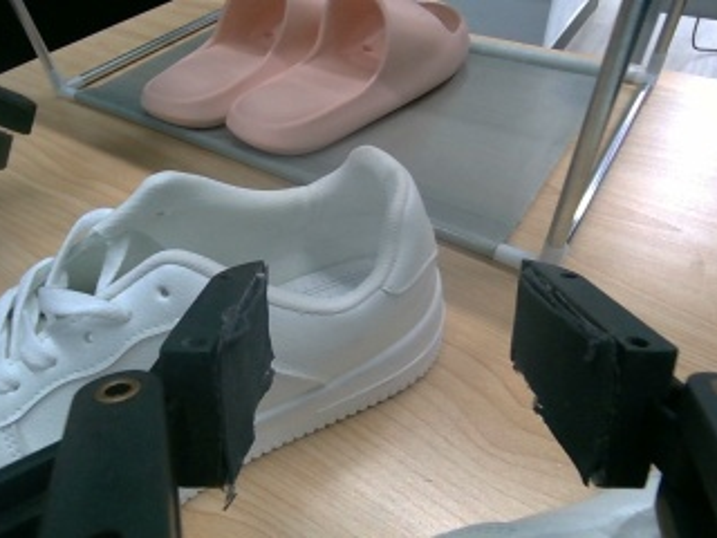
(1) What distance is the spot at pixel column 144, row 400 from the camera at in cm? A rough figure will do. Say it as you would aloud.
Solution: Six centimetres.
(2) Estimate the camera's range to the spot at pixel column 209, row 384. (in cm) A rough figure will do. Say it as you would aloud.
Solution: Seven centimetres.
(3) Less than 2.9 centimetres from the camera: is that where the spot at pixel column 173, row 362 is? Reply YES or NO.
Solution: NO.
(4) The spot at pixel column 305, row 283 is how far from the camera in cm? A rough figure will do. Say it as you would aloud.
Solution: Twenty-five centimetres.
(5) I want to know how far the spot at pixel column 399, row 337 is from the camera. (in cm) A rough figure will do. Say it as you would aloud.
Solution: Twenty-one centimetres.
